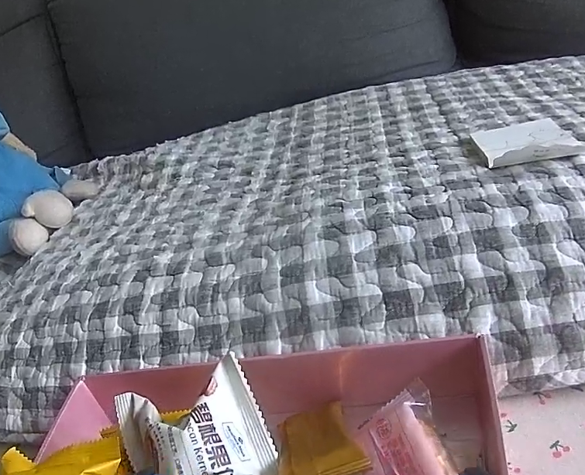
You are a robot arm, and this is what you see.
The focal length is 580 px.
### Tell me the distance from the viewpoint to the spot at pixel (x=327, y=2).
Around 29.5in

### Distance of the spot at pixel (x=438, y=292) from the lens?
Around 13.0in

### What depth does the camera see the spot at pixel (x=489, y=179) at?
Around 15.4in

### What's the z-distance of the spot at pixel (x=446, y=45) from the camera?
Around 30.6in

### What depth does the camera see the spot at pixel (x=36, y=267) at?
Around 21.0in

### Which is farther out, the spot at pixel (x=135, y=449) or the spot at pixel (x=270, y=146)?
The spot at pixel (x=270, y=146)

